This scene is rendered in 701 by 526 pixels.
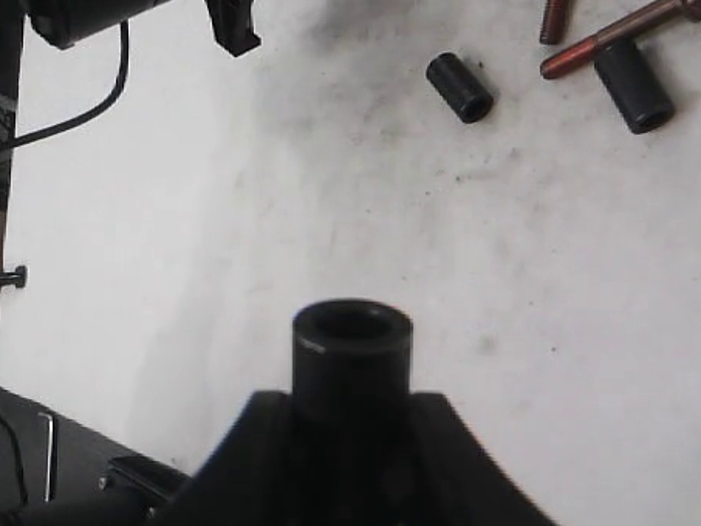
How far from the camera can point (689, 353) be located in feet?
0.935

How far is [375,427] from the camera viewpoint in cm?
10.7

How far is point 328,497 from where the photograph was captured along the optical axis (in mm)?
111

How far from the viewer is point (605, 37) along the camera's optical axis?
0.303 meters

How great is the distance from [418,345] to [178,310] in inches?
8.86

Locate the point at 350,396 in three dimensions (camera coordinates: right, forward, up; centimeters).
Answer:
(0.0, 10.5, -1.8)

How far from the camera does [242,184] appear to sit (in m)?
0.493

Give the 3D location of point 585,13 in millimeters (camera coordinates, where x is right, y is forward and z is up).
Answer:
(100, 320, 107)

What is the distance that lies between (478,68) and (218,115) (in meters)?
0.218

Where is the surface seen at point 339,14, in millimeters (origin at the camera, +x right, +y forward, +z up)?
(-6, 432, 143)

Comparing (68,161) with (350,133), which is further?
(68,161)

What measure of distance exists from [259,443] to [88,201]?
596 mm

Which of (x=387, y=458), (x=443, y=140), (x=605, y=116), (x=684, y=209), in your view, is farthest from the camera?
(x=443, y=140)

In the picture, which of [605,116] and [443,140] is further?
[443,140]

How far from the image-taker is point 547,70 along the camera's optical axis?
12.79 inches

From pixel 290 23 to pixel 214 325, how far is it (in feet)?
0.663

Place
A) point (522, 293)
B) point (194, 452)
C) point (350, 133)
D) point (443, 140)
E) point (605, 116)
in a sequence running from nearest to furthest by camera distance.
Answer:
point (605, 116)
point (522, 293)
point (443, 140)
point (350, 133)
point (194, 452)

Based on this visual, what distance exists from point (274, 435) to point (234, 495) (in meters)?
0.015

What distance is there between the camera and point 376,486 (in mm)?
110

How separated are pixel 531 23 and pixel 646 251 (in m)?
0.117

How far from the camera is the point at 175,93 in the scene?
0.556m

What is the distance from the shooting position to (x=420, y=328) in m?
0.380
